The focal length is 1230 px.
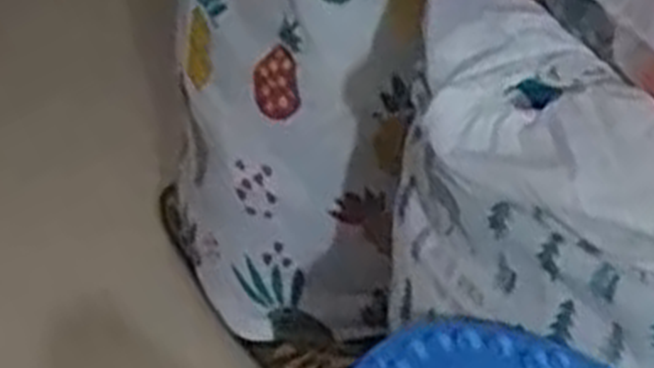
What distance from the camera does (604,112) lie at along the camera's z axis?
83.1 centimetres

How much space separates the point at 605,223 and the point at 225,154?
70.4cm

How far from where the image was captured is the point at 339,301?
1.44 m

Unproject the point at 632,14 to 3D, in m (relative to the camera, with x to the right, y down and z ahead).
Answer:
(0.206, -0.114, 0.809)

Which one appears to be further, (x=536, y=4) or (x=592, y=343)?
(x=536, y=4)

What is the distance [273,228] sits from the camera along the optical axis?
137.4 centimetres

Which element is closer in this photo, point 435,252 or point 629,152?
point 629,152

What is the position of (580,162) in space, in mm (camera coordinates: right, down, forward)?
(161, -13, 771)

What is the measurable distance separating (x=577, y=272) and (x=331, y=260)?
59.1 centimetres

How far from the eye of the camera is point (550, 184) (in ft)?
2.54

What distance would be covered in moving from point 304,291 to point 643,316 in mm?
678

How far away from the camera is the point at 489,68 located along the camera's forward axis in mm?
893

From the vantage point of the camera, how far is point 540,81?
893 millimetres

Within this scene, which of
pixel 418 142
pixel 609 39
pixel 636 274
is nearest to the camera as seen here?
pixel 636 274

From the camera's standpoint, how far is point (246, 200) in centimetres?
137.8

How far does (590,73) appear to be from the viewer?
2.925ft

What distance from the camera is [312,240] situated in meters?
1.37

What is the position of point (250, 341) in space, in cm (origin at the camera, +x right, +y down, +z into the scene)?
(-8.9, 18.6, 148.5)

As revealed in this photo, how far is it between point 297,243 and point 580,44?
556mm

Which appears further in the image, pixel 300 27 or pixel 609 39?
pixel 300 27

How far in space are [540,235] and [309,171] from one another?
1.645 feet

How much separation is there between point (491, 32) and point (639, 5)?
134 millimetres

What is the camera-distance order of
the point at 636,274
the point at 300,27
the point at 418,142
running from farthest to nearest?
1. the point at 300,27
2. the point at 418,142
3. the point at 636,274
